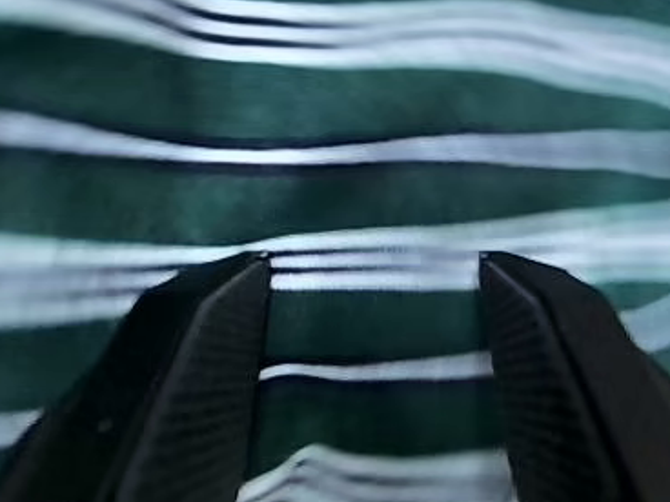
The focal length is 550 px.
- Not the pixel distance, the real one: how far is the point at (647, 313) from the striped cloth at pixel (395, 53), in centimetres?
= 7.5
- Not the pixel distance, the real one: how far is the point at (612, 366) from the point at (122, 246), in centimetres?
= 7.5
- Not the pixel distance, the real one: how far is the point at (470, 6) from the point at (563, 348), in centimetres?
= 7.8
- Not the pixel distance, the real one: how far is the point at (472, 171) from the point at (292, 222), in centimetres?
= 3.8
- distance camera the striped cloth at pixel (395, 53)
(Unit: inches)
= 4.2
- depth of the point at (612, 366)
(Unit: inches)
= 2.5
